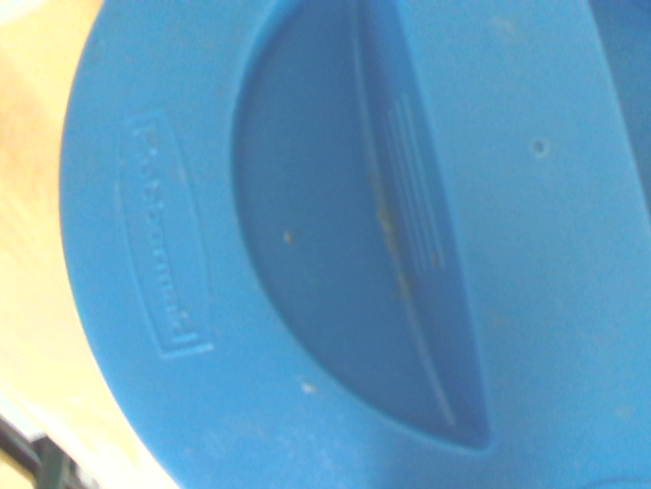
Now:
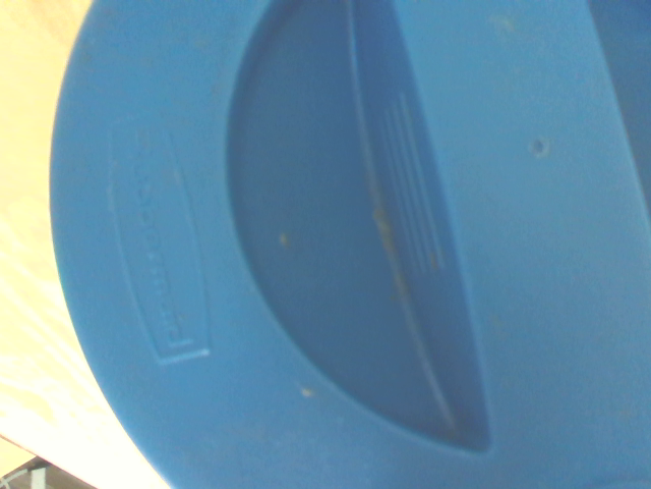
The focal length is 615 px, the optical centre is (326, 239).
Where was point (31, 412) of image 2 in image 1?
[112, 457]
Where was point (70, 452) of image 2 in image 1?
out of view
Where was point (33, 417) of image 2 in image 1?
[113, 463]
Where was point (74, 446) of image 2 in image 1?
out of view
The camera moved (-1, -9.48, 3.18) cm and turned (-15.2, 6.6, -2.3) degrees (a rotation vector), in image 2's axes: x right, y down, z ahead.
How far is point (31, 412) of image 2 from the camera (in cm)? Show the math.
Same point in image 1: (112, 457)
Lens distortion: small
Without the rotation = (112, 457) rotated by (15.2, -6.6, 2.3) degrees = (38, 281)
Parallax in y = 281 − 412 = -131 px
Pixels from centre = 281 − 239 = 42 px
Depth = (focal length × move down − pixels from centre × move ahead) / parallax = (615 × (-9.48) − 42 × 3.18) / (-131) = (-5830.2 − 133.56) / (-131) = -5963.76 / (-131) = 45.5 cm
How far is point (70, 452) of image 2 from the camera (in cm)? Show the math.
Same point in image 1: out of view, so can't triangulate
Depth ≈ 50.8 cm
